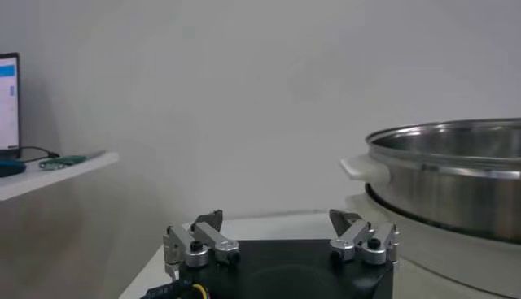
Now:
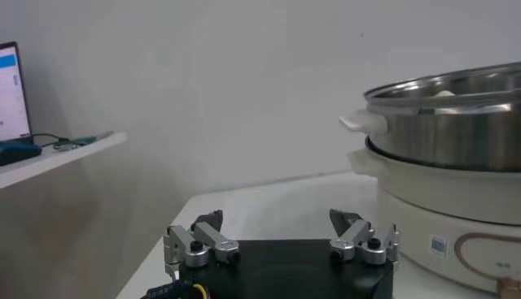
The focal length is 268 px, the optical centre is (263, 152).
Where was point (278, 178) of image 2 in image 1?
[271, 210]
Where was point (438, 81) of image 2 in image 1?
[441, 129]
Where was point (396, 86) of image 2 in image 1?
[398, 130]
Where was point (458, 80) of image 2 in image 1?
[462, 129]
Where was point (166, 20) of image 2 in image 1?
[171, 44]
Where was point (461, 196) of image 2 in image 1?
[465, 261]
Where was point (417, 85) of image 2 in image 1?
[420, 131]
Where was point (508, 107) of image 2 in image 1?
[517, 175]
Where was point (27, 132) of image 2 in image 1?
[16, 144]
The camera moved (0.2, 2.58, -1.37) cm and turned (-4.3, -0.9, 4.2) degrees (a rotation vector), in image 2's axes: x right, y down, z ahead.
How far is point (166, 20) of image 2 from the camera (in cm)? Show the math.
Same point in image 1: (171, 44)
Lens distortion: small
Corrected for the turn = (171, 44) rotated by (4.3, 0.9, -4.2) degrees = (164, 28)
Disparity in y = 28 - 20 = 8 px, too small to triangulate
Depth by eye ≈ 63.6 cm
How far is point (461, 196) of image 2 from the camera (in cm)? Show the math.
Same point in image 1: (465, 261)
Lens distortion: small
Corrected for the turn = (465, 261) rotated by (4.3, 0.9, -4.2) degrees = (473, 225)
Disparity in y = 225 - 196 = 29 px
Pixels from centre = 225 - 152 = 73 px
Depth = (focal length * move down - pixels from centre * move ahead) / disparity = (268 * 2.58 - 73 * (-1.37)) / 29 = (691.44 - (-100.01)) / 29 = 791.45 / 29 = 27.3 cm
